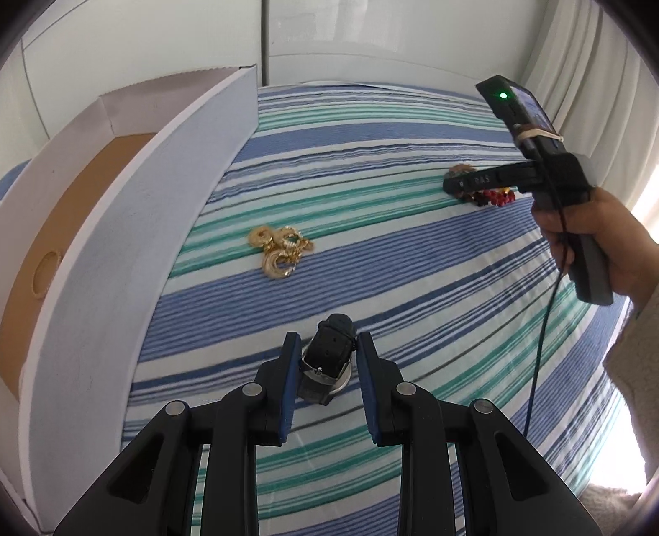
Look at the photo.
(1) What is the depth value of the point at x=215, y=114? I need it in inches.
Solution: 8 in
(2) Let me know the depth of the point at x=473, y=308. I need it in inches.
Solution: 8 in
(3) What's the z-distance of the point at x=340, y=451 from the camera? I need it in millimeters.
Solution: 142 mm
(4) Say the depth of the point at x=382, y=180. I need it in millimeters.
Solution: 277 mm
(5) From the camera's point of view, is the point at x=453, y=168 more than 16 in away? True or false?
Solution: False
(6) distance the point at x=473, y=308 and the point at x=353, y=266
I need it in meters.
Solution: 0.12 m
